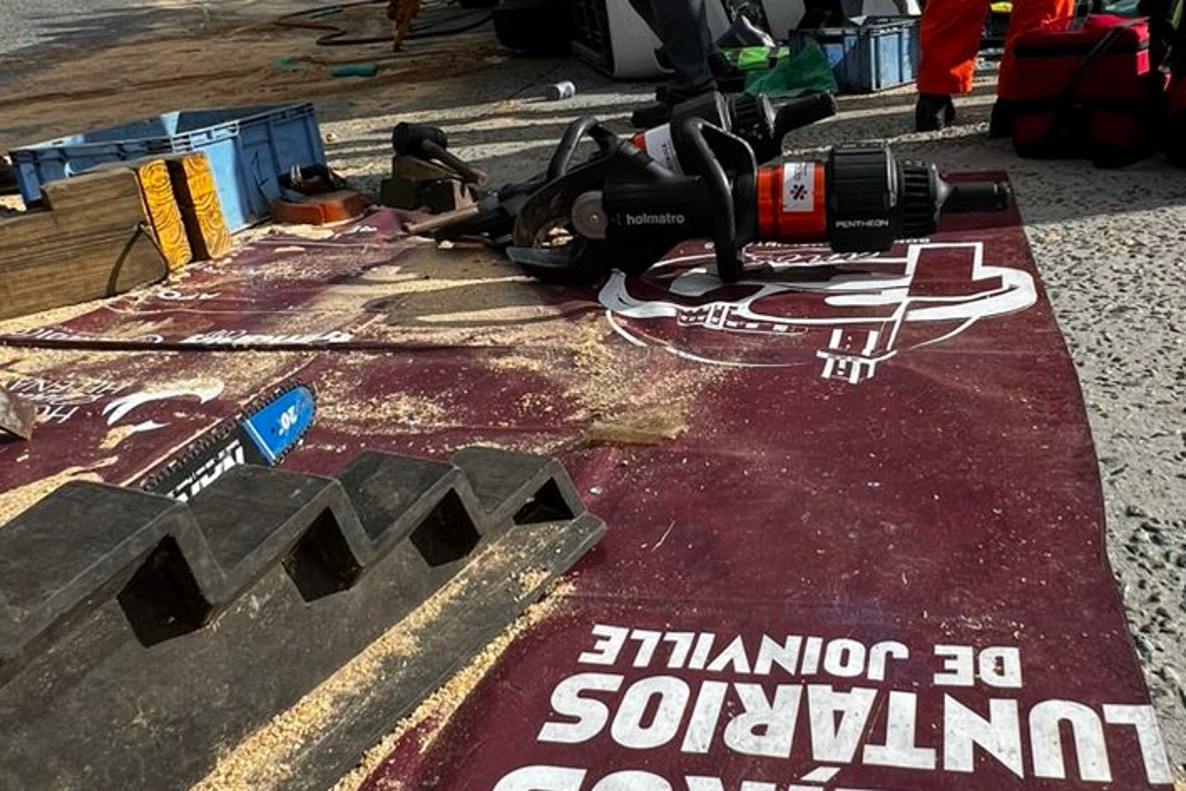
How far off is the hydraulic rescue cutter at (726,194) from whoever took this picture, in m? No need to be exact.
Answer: about 1.91 m
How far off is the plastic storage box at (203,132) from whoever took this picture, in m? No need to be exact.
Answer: about 2.39 m
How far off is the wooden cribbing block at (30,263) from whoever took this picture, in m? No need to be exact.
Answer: about 2.05 m
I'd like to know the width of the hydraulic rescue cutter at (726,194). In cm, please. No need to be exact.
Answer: about 26 cm
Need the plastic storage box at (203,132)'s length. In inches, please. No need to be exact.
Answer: about 22 in
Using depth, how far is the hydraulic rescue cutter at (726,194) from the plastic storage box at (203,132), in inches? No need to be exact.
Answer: about 42 in
